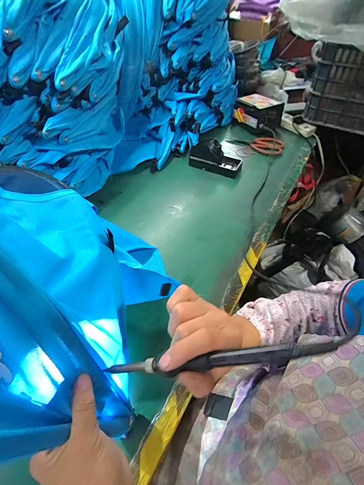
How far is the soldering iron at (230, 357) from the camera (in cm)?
21.0
